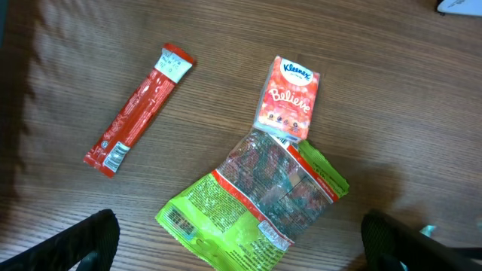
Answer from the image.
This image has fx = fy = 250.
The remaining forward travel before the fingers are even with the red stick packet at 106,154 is 0.145 m.
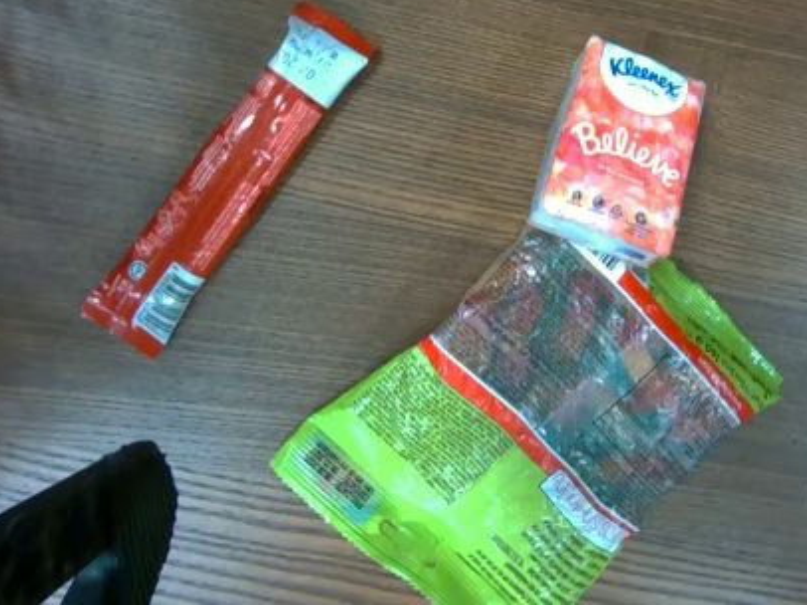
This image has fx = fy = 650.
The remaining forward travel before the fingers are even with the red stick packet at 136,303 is 0.145 m.
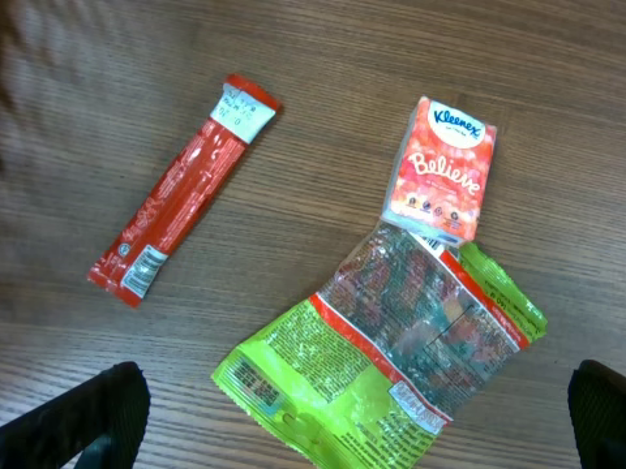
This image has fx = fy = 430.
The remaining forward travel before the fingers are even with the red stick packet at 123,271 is 0.145 m.
